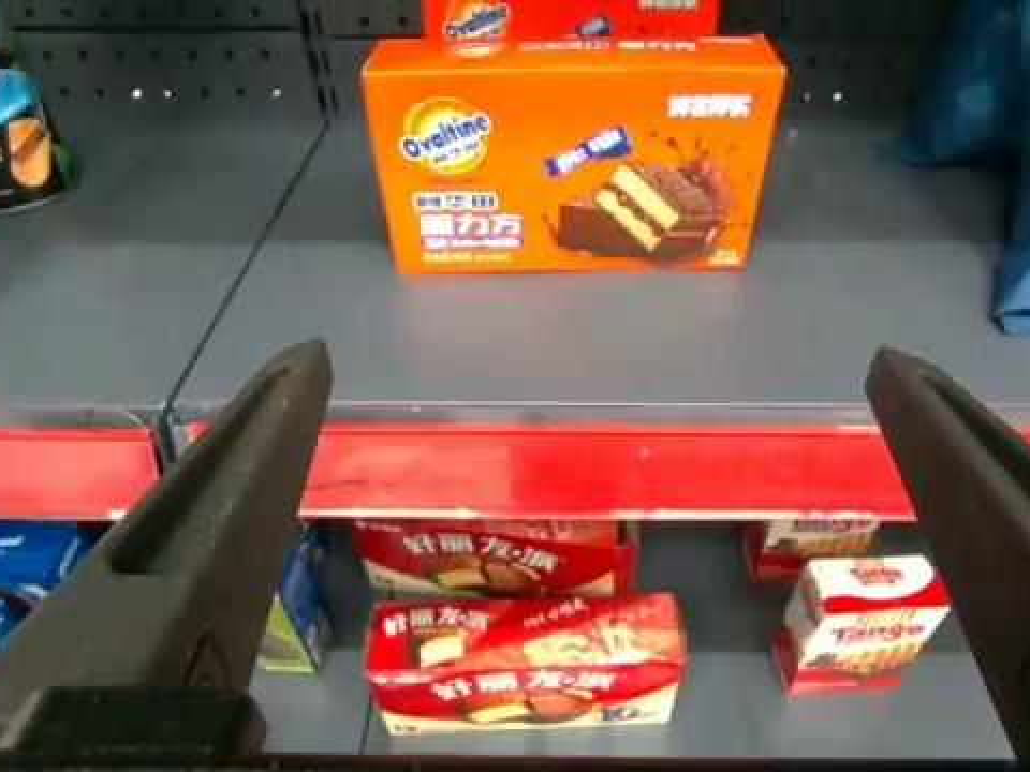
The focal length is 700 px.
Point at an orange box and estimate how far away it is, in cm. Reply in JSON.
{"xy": [569, 151], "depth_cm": 31.7}
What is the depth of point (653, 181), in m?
0.326
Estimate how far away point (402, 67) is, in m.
0.296
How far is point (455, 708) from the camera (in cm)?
56.0
